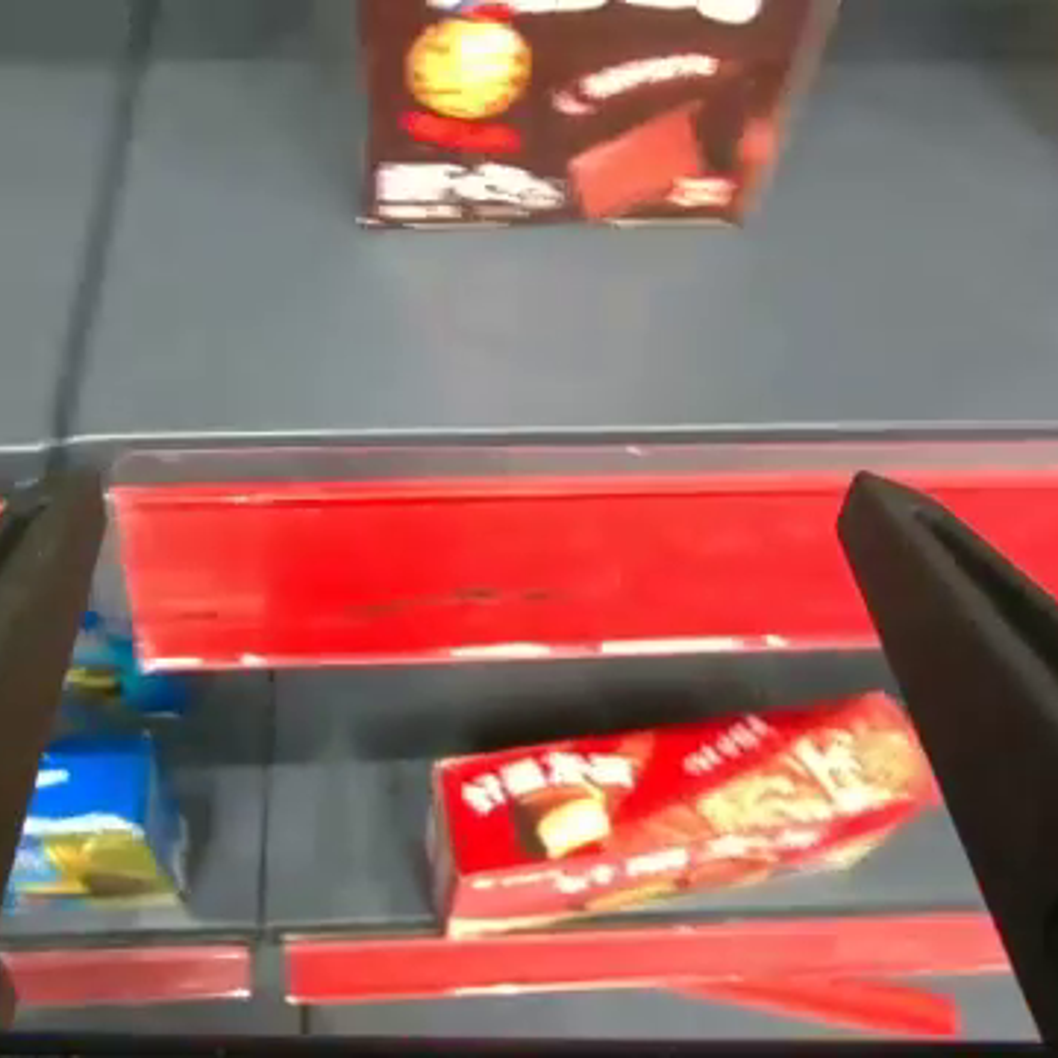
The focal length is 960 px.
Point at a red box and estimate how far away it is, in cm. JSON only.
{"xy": [680, 809], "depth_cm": 44.7}
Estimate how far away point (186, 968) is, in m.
0.496
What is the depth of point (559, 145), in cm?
20.1
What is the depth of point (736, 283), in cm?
20.8
